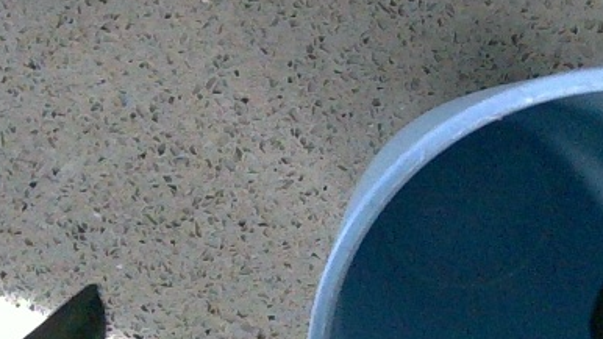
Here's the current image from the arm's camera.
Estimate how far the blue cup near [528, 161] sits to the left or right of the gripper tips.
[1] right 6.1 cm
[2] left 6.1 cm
1
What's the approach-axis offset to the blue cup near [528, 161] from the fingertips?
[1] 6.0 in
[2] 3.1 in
2
